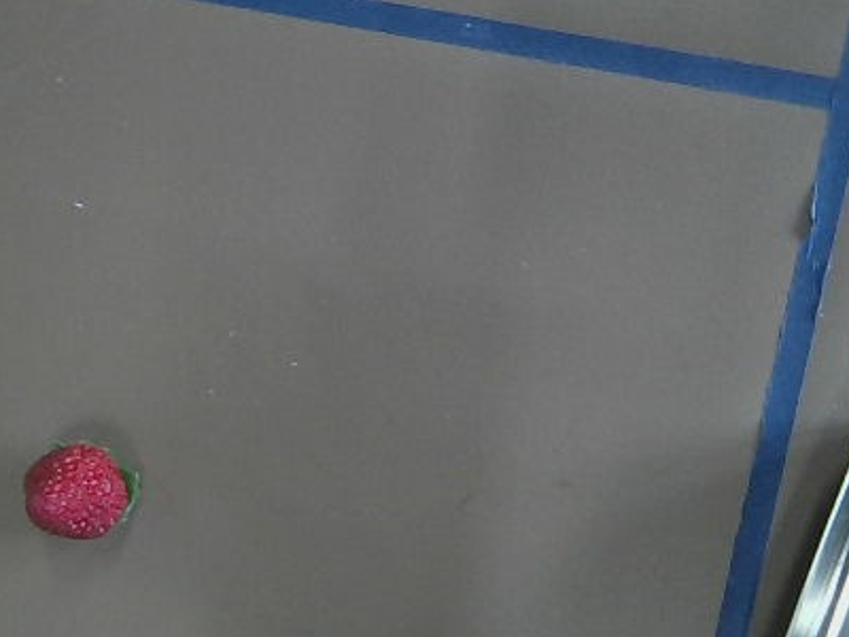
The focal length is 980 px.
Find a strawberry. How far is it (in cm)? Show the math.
Location: (77, 487)
Edge pixels: (26, 490), (136, 490)
Apparent size = 136 - 26 = 110 px
Physical size ≈ 3.5 cm
Depth = focal length × physical size / apparent size = 980 × 3.5 / 110 = 31.2 cm
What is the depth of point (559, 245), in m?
0.32
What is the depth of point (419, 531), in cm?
32.4
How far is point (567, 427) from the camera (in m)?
0.32
